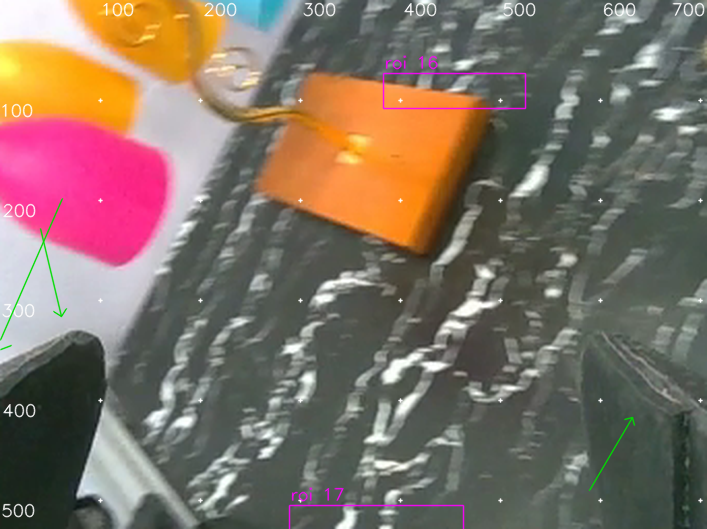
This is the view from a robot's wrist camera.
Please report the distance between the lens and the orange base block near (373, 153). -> about 0.637 m
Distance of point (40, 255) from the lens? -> about 0.798 m
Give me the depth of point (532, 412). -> about 0.485 m
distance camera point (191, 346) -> about 0.753 m
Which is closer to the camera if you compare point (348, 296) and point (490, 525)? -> point (490, 525)
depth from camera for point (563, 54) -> about 0.564 m
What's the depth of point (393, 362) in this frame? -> about 0.574 m
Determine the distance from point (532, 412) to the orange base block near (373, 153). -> about 0.250 m
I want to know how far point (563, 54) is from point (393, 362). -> about 0.247 m
